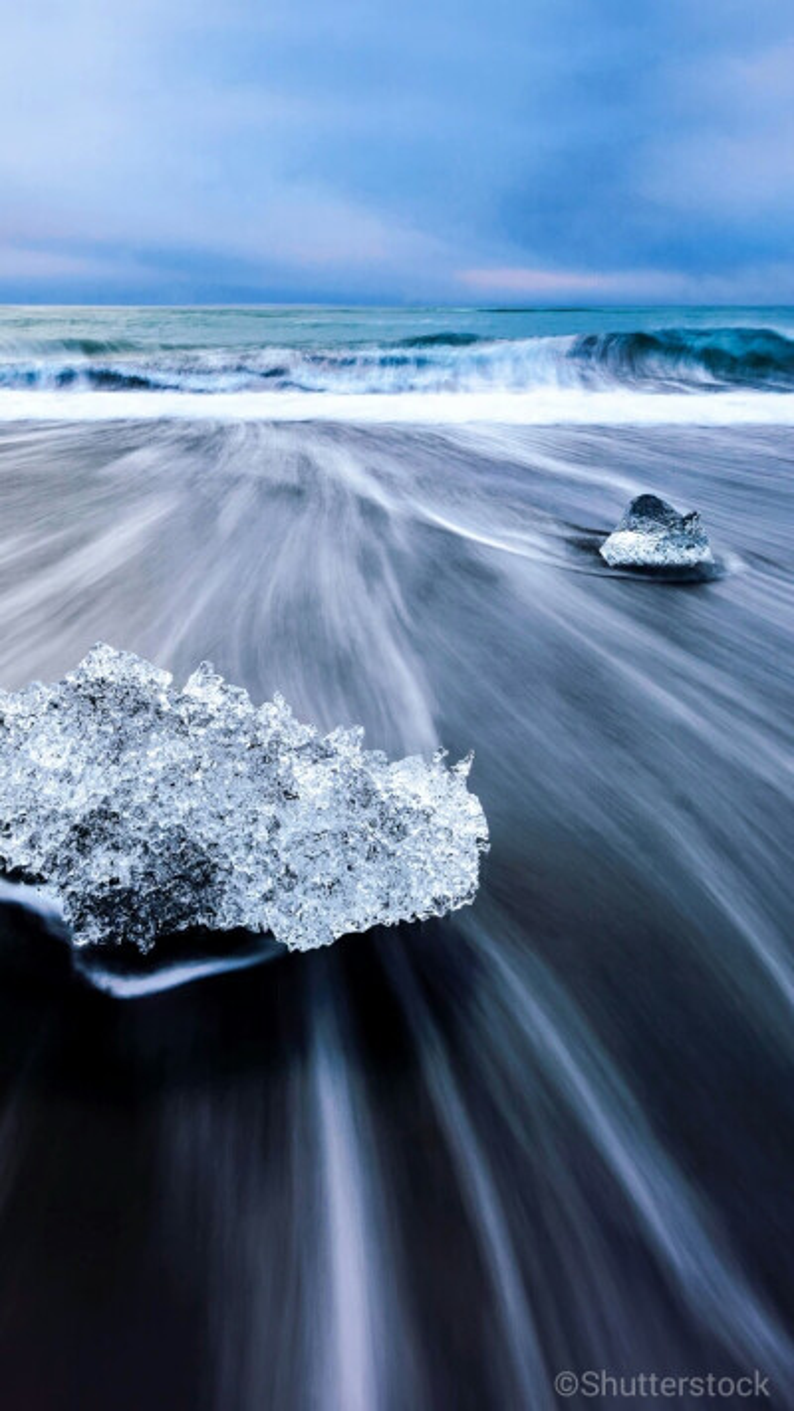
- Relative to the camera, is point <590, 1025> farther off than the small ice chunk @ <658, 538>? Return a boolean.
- false
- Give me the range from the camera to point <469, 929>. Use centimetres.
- roughly 205.4 cm
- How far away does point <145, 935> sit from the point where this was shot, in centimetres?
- roughly 189.8 cm
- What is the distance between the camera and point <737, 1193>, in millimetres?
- roughly 1661 mm
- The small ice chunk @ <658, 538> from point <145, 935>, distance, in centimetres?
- roughly 296.0 cm
